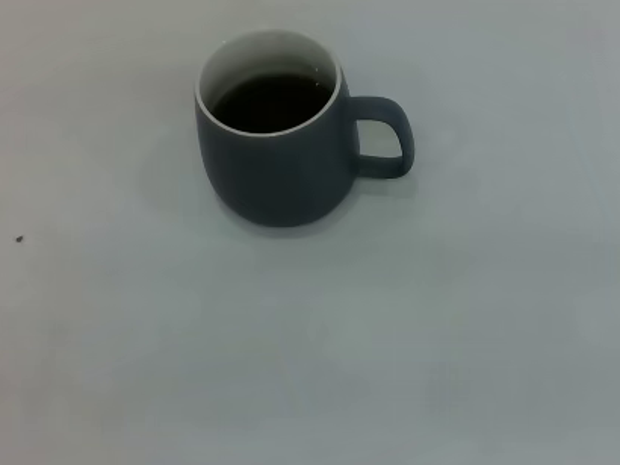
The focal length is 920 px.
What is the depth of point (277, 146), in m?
0.51
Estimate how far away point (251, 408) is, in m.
0.53
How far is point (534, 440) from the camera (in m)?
0.52
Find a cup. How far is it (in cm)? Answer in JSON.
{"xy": [274, 167], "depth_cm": 52.2}
